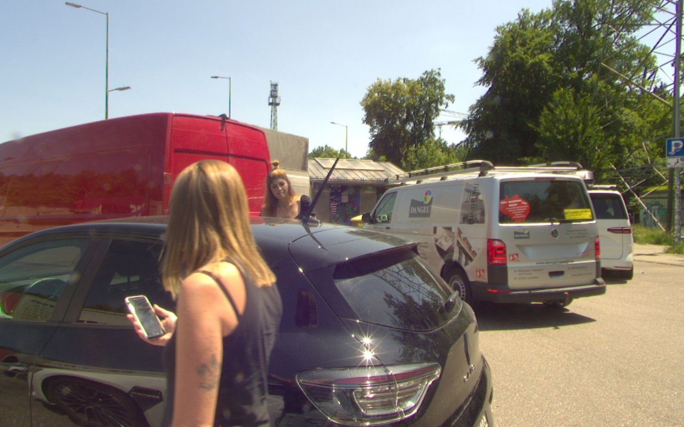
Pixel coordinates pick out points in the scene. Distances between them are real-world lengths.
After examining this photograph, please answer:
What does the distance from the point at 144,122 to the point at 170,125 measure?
0.37 m

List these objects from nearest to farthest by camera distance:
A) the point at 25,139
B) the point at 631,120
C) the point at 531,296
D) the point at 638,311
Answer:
the point at 531,296, the point at 25,139, the point at 638,311, the point at 631,120

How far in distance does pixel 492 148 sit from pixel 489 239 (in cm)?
4761

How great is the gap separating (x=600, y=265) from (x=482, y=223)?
1649mm

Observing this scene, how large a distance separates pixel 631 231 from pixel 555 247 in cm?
488

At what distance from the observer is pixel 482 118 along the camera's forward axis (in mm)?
49892

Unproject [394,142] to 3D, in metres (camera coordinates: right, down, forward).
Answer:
(7.02, -9.26, 64.53)

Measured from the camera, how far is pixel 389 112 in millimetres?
62197

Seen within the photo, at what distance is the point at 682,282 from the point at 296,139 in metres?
8.42

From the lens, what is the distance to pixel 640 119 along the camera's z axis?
57.0 meters

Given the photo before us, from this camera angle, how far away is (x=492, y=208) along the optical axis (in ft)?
20.6

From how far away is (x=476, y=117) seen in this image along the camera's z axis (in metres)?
53.8

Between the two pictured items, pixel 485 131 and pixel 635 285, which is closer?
pixel 635 285

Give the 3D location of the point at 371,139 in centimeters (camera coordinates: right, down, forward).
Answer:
(389, -967, 6485)

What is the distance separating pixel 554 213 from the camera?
24.3 ft

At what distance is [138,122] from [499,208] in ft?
14.7

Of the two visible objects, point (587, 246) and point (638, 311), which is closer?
point (587, 246)

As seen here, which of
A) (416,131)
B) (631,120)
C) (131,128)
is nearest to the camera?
(131,128)

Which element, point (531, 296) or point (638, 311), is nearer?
point (531, 296)

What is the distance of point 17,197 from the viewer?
6.44 m

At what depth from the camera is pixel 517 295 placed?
6110mm

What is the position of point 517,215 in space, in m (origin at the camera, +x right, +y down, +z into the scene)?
(2.21, 0.02, 6.22)

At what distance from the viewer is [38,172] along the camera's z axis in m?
6.18
